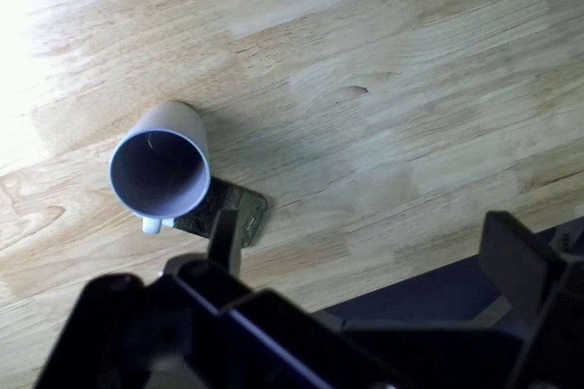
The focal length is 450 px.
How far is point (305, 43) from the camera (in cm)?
48.2
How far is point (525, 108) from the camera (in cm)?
54.6
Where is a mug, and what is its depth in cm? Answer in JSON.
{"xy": [160, 168], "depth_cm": 48.2}
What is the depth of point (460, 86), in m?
0.52
